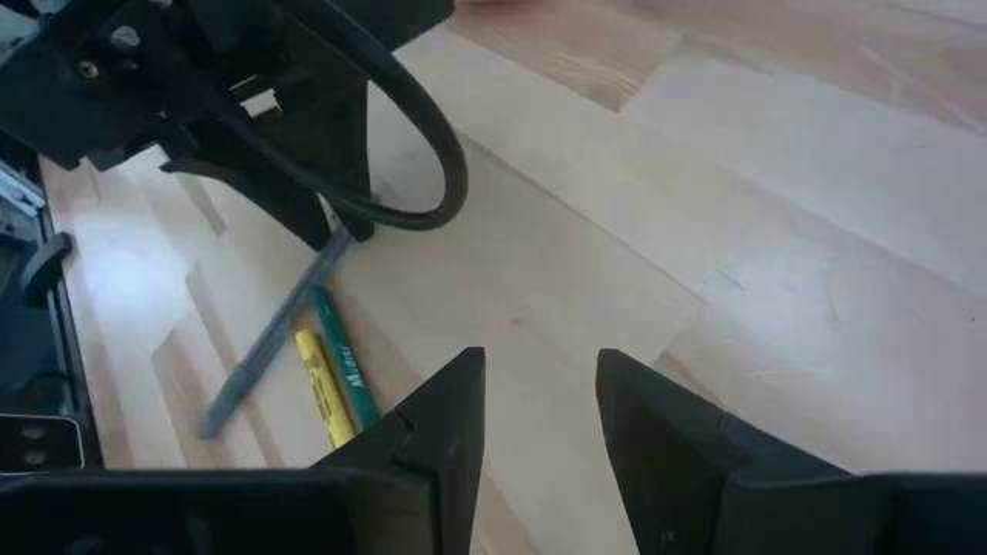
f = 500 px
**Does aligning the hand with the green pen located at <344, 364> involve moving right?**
no

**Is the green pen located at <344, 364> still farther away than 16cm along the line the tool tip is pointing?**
no

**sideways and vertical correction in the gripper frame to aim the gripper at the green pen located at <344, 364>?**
7.8cm to the left, 5.7cm down

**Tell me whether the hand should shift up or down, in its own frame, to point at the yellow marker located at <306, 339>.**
down

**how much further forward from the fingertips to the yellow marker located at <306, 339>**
about 11.6cm

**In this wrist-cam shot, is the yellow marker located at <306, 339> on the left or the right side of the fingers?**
left

